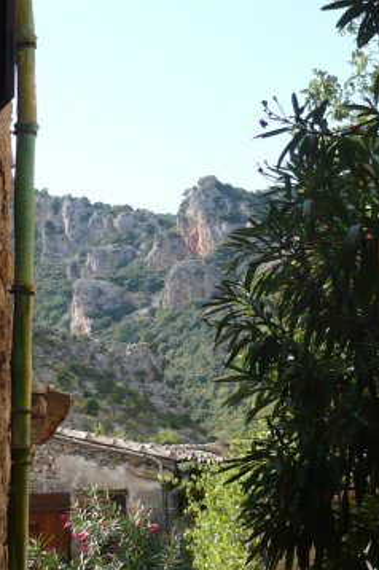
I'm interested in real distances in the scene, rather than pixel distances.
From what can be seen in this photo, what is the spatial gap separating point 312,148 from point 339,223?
293 millimetres

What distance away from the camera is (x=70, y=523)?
16.6 m

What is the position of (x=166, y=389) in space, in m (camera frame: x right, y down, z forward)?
(-0.60, 2.70, 32.86)

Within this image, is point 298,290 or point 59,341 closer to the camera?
point 298,290

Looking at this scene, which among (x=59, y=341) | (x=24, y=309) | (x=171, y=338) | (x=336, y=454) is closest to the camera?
(x=336, y=454)

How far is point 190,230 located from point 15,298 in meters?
40.9

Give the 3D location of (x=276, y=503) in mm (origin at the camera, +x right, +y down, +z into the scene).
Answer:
(303, 764, 4411)

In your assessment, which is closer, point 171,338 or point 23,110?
point 23,110

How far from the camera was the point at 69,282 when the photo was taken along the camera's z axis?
156 feet

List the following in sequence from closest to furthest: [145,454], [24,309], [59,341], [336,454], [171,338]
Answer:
[336,454], [24,309], [145,454], [59,341], [171,338]

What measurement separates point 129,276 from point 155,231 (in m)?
3.24

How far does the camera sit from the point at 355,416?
4.13 meters

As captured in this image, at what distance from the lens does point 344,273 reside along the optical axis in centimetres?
405

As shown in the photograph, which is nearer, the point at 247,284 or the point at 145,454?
the point at 247,284

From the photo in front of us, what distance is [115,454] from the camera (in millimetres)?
17564

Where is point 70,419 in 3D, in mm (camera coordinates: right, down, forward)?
(-2464, 2793, 26308)

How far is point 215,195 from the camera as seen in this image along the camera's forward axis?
47.4 m

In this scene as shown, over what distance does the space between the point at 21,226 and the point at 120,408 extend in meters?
23.3

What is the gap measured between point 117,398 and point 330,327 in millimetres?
25435

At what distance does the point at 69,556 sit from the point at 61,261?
107ft

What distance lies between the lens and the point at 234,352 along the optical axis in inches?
189

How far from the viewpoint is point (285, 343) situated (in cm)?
466

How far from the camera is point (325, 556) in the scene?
444 cm
